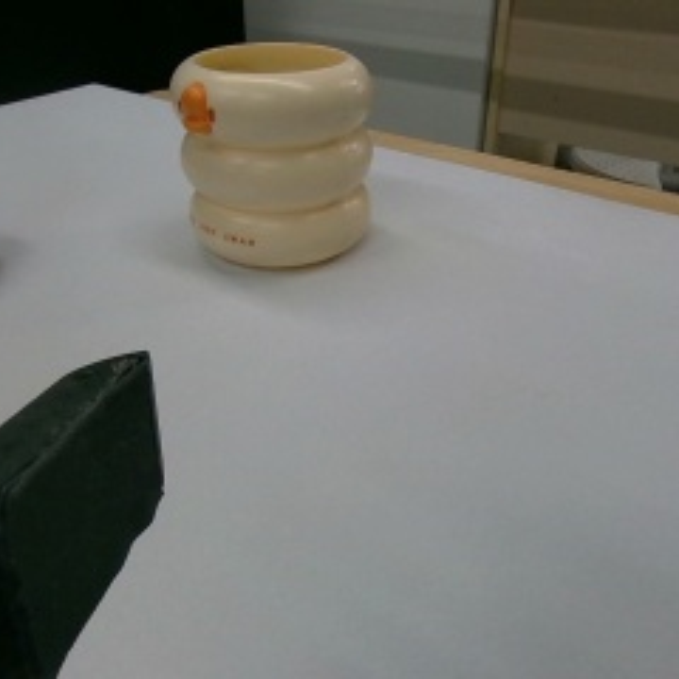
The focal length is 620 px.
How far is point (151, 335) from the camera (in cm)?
28.2
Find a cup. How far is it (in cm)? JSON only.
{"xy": [270, 97], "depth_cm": 27.8}
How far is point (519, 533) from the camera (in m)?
0.195
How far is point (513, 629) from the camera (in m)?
0.169
